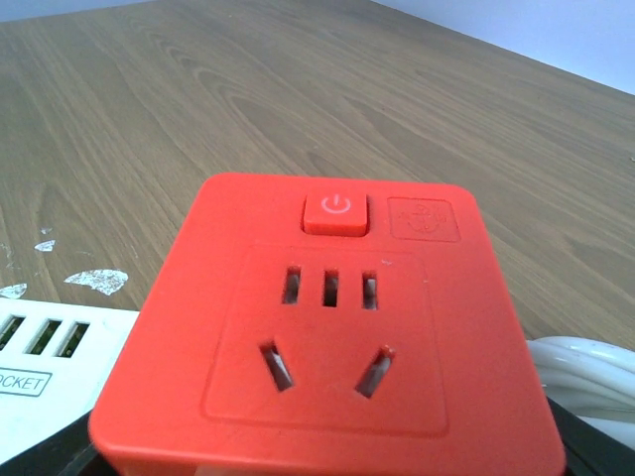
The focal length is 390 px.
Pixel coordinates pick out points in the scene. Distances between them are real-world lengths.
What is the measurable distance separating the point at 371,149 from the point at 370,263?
20.3 cm

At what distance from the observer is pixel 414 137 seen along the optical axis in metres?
0.272

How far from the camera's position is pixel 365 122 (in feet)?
0.933

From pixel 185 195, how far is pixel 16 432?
141mm

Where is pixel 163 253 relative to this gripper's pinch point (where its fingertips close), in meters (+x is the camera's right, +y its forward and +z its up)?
(-0.076, 0.092, 0.026)

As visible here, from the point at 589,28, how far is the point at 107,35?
47.4 cm

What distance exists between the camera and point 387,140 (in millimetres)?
269

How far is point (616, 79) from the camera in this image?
0.364 m

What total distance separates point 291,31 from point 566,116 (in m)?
0.284

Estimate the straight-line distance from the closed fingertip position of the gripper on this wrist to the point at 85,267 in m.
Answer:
0.140

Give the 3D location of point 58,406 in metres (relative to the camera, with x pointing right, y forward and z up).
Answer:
(-0.071, 0.104, -0.045)

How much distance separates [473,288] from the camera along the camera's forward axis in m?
0.066

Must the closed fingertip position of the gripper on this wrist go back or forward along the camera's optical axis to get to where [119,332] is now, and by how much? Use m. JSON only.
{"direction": "forward", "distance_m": 0.026}

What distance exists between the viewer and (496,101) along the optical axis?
318 mm

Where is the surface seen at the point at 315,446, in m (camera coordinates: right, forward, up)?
(0.000, 0.047, -0.025)

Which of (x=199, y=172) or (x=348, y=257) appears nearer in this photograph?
(x=348, y=257)

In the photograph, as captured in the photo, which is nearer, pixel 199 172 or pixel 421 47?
pixel 199 172

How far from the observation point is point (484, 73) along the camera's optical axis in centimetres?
35.8

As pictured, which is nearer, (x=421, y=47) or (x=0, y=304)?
(x=0, y=304)

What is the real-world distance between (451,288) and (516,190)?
7.80 inches

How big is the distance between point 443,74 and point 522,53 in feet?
0.455

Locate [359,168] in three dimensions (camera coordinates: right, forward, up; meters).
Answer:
(0.025, 0.244, 0.045)

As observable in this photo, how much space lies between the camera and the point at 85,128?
0.266 metres

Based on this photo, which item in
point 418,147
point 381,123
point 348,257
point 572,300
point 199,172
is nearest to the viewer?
point 348,257

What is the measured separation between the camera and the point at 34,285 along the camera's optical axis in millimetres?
172

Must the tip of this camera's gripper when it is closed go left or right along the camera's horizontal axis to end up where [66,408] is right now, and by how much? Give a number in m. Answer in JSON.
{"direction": "left", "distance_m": 0.069}

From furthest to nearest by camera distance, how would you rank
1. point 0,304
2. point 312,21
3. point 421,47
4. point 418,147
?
point 312,21 → point 421,47 → point 418,147 → point 0,304
